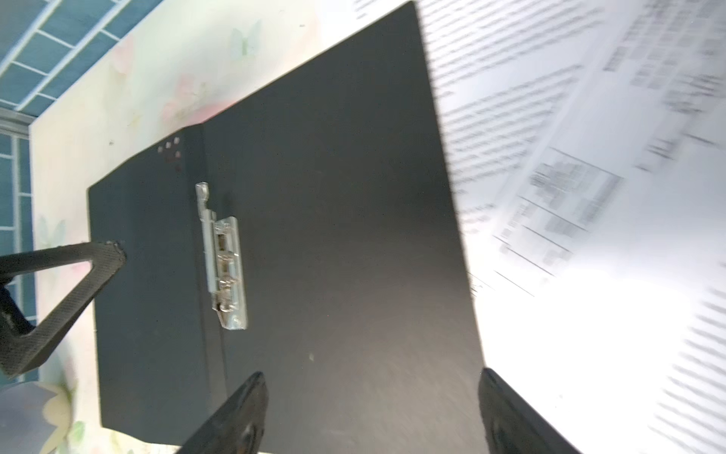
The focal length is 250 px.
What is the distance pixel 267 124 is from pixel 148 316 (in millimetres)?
249

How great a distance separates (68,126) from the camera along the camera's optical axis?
0.400 m

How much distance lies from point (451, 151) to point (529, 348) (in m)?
0.124

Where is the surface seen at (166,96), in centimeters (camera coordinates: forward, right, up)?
(30.1, -23.8, 15.6)

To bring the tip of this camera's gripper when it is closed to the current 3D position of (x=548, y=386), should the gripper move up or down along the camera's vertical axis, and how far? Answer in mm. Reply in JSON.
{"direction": "down", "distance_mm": 31}

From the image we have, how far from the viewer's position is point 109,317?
0.329 meters

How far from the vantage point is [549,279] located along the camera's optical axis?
0.150 m

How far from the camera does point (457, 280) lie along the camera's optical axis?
168 mm

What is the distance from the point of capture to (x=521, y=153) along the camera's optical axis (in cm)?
15.7

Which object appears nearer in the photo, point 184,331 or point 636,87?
point 636,87

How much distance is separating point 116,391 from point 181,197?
254 millimetres

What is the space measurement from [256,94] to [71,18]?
344mm

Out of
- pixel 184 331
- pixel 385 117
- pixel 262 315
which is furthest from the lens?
pixel 184 331

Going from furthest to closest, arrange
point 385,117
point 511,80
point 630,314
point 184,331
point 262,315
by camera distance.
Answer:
point 184,331 > point 262,315 > point 385,117 > point 511,80 > point 630,314

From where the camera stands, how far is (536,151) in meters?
0.154

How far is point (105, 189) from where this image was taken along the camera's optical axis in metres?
0.341

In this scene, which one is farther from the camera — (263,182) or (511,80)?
(263,182)

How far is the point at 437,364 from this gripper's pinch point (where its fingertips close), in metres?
0.095

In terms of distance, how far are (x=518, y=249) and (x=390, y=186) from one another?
9.2 centimetres

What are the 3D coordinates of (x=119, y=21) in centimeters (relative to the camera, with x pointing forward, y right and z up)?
(35.8, -34.7, 28.3)

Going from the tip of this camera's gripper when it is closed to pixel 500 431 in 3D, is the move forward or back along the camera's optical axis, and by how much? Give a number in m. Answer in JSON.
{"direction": "back", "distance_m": 0.018}

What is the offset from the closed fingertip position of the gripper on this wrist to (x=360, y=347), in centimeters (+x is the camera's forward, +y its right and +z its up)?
(9.9, -0.4, -2.8)

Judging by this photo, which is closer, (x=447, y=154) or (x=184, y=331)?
(x=447, y=154)

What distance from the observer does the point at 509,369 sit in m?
0.156

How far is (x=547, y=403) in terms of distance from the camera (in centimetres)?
14.8

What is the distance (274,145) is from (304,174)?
44mm

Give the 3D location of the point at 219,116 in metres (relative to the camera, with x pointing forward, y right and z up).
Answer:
(0.261, -0.152, 0.115)
